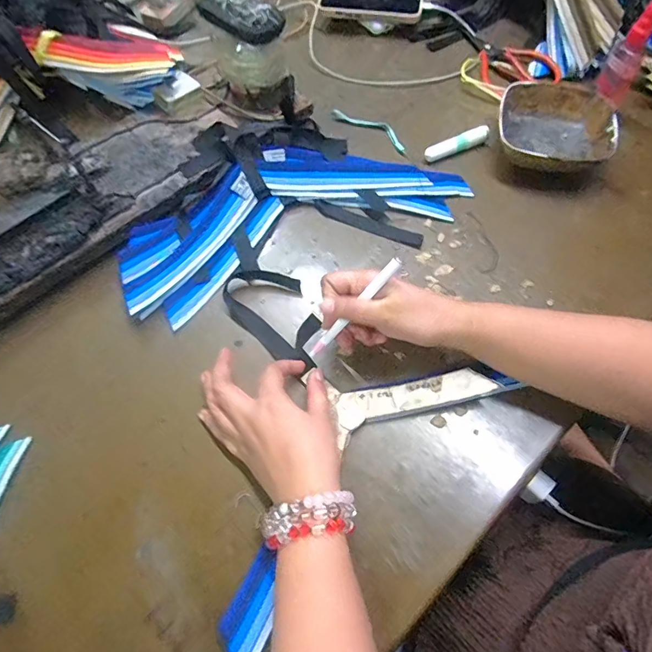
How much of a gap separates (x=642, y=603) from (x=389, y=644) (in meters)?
0.168

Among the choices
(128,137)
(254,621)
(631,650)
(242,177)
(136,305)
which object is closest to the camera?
(631,650)

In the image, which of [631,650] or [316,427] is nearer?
[631,650]

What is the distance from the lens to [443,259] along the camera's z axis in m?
0.444

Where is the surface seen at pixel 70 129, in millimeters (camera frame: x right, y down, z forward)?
(-344, -264, 598)

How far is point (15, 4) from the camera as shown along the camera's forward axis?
53.5 centimetres

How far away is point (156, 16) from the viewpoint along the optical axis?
26.97 inches

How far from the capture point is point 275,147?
19.47 inches

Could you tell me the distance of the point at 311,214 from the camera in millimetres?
485

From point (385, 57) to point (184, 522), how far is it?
0.678 m

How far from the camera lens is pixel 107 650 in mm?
301

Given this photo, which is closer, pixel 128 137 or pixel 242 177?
pixel 242 177

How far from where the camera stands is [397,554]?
31.4 cm

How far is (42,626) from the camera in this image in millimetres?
311

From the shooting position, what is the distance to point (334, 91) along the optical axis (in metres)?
0.606

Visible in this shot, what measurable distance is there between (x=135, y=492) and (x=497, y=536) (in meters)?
0.338

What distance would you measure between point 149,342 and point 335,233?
0.742 ft

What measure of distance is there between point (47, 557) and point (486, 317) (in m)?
0.394

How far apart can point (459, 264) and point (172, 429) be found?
1.071 feet

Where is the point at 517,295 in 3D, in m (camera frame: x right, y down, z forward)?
(0.195, -0.030, 0.416)

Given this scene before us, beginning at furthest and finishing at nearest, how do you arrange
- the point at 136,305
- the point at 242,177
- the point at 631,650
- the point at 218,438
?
1. the point at 242,177
2. the point at 136,305
3. the point at 218,438
4. the point at 631,650

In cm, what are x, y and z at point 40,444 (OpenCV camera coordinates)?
(-25.5, 10.7, 38.3)

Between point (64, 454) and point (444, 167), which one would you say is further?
point (444, 167)
